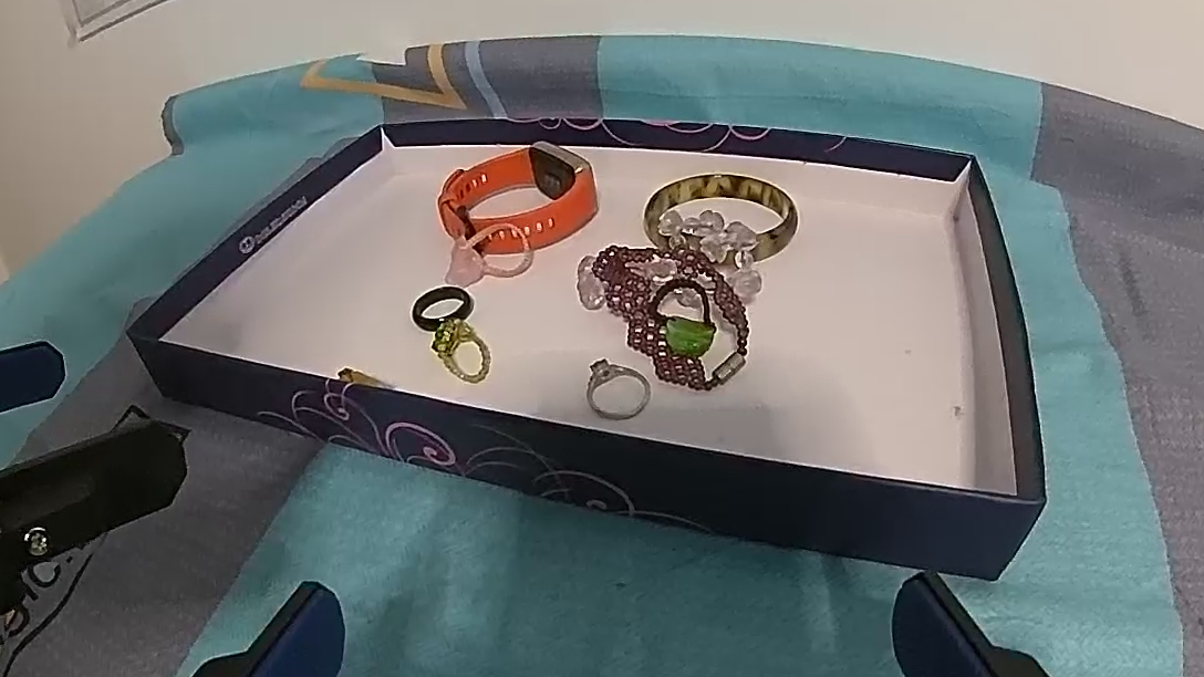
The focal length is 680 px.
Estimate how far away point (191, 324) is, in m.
0.236
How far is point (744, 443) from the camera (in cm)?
18.5
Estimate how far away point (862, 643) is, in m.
0.139
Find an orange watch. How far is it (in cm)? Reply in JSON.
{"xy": [552, 169], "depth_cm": 28.3}
